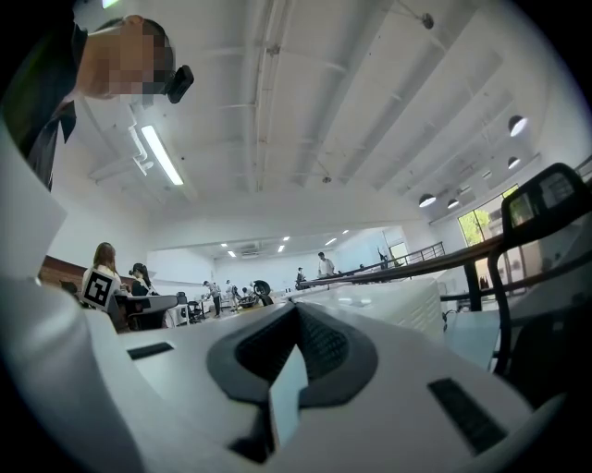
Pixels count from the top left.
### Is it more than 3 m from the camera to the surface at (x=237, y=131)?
No.

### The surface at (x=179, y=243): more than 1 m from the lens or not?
Yes.

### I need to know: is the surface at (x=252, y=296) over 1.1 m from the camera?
Yes.

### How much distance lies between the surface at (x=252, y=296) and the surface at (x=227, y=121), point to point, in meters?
3.01 m.

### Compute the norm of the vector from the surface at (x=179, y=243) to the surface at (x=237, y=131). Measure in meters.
2.58 m.

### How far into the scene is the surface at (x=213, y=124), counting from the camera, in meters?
1.67 m.

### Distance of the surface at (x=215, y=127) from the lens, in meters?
1.72 m.

